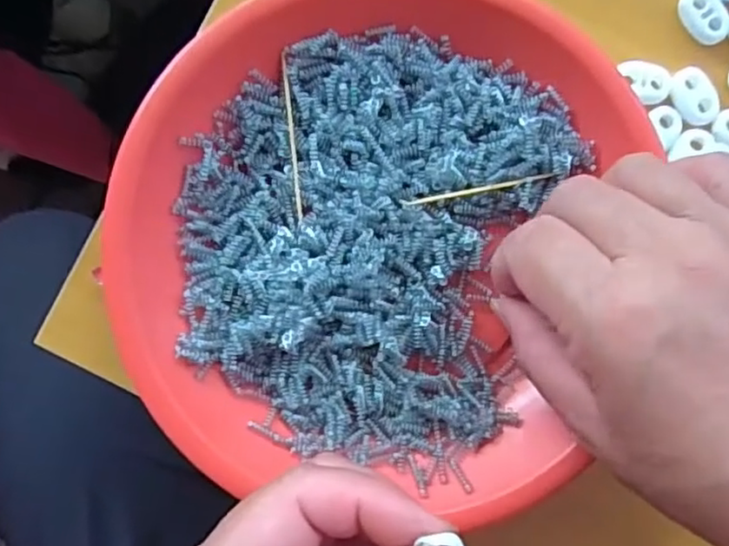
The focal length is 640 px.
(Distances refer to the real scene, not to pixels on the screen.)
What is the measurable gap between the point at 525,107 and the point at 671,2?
0.260 feet

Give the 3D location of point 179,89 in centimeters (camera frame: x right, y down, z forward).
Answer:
(-6.3, -6.2, 22.2)

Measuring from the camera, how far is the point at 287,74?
0.233m

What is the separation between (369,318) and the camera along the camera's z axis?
9.20 inches

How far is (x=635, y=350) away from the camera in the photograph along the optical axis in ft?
0.532

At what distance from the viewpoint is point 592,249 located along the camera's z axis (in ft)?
0.593

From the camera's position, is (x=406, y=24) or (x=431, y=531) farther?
(x=406, y=24)

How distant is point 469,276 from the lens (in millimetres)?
243

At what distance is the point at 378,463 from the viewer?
231 millimetres

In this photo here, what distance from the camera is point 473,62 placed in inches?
9.29

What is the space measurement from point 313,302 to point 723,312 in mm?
130

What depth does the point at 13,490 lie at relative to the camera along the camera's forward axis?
322 millimetres

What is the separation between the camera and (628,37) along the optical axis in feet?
0.838

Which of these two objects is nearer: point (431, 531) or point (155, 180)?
point (431, 531)

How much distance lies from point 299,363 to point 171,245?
62 mm

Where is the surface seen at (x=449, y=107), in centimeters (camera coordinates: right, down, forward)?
(3.1, -6.0, 23.6)

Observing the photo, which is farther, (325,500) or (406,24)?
(406,24)

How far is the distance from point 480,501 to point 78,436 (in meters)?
0.195

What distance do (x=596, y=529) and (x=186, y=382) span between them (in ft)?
0.526

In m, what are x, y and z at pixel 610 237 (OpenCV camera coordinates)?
(0.070, -0.010, 0.181)

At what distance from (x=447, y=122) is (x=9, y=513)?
28.5 cm
